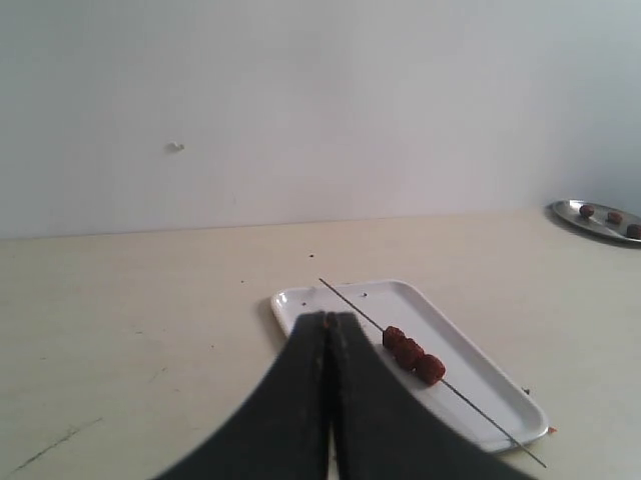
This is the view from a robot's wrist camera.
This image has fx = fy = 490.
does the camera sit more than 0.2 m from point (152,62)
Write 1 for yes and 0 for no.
1
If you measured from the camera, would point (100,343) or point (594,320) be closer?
point (100,343)
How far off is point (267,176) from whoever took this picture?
0.738 m
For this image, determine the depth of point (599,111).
1.002 m
